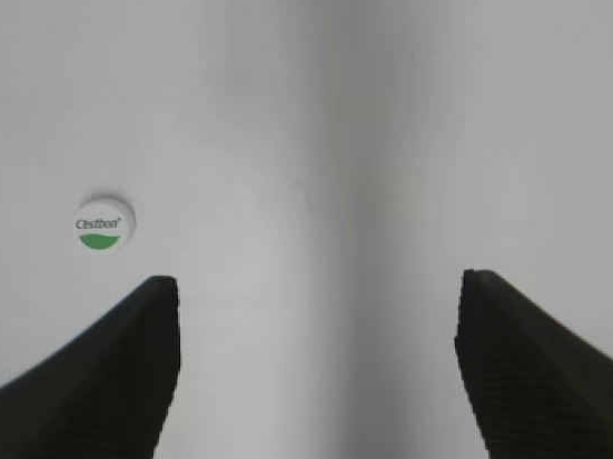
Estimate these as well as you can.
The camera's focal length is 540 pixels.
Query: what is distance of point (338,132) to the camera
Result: ~11.6 inches.
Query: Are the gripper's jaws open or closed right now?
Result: The gripper is open, with a wide gap between its two black fingers.
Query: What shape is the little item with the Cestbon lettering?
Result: Round, like a disc
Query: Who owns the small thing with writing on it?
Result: Can't tell from the photo
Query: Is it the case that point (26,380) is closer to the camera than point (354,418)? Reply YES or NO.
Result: YES.
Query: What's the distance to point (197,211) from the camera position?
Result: ~11.9 inches.
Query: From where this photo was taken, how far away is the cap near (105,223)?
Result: ~11.9 inches.
